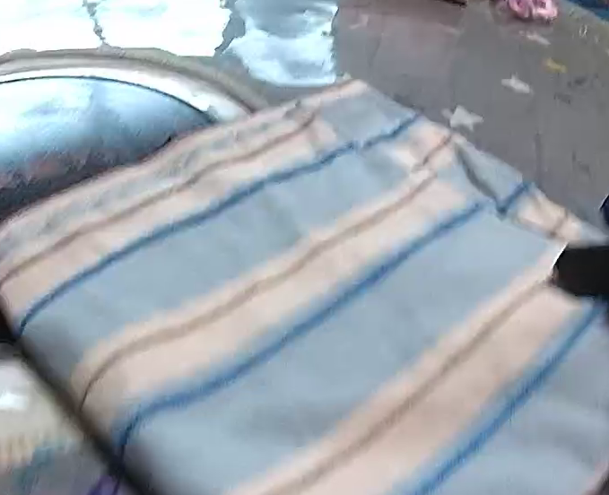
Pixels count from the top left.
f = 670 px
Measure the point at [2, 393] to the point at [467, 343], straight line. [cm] That's roughly 15.4 centimetres.
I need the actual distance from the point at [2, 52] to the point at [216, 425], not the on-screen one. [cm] Approximately 34.2 centimetres.
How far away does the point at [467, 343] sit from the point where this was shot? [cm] 22.0 centimetres, roughly.
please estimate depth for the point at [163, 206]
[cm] The depth is 26.3 centimetres.
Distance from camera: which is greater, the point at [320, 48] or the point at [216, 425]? The point at [320, 48] is deeper.
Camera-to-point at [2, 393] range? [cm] The depth is 19.6 centimetres.
